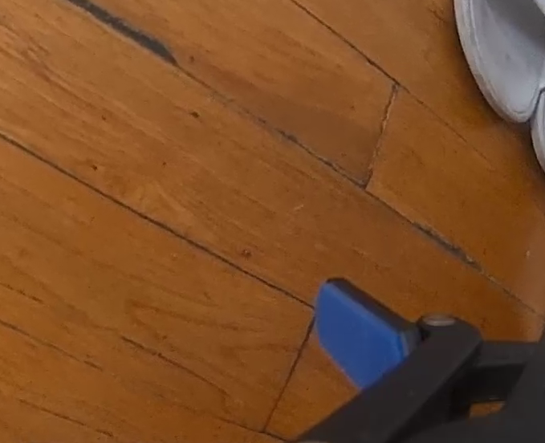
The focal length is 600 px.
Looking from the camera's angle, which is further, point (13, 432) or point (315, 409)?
point (315, 409)

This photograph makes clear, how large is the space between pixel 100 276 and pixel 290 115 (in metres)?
0.117

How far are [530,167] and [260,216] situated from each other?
0.730ft

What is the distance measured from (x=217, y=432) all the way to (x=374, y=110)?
0.181 m

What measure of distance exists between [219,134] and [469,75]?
184mm

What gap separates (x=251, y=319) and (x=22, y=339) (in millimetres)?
103

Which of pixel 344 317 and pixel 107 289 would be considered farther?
pixel 107 289

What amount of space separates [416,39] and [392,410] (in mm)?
291

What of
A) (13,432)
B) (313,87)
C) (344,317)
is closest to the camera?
(344,317)

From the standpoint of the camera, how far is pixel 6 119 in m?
0.211

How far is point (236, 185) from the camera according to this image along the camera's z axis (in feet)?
0.868

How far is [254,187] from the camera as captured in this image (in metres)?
0.269

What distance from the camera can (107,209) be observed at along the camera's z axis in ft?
0.767

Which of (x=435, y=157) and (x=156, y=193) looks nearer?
(x=156, y=193)

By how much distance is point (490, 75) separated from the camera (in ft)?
1.111

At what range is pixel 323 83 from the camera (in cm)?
29.1

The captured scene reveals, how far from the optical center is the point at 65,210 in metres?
0.225

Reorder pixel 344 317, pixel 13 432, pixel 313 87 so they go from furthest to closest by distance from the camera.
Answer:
pixel 313 87
pixel 13 432
pixel 344 317

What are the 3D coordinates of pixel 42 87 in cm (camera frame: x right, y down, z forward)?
(-9.2, -5.4, 21.9)

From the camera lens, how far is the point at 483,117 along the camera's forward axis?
357mm

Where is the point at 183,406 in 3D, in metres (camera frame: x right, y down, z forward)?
(-0.036, 0.083, 0.252)

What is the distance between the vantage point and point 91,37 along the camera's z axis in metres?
0.229

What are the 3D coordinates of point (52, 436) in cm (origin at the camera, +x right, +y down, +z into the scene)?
(-8.6, 9.3, 22.1)
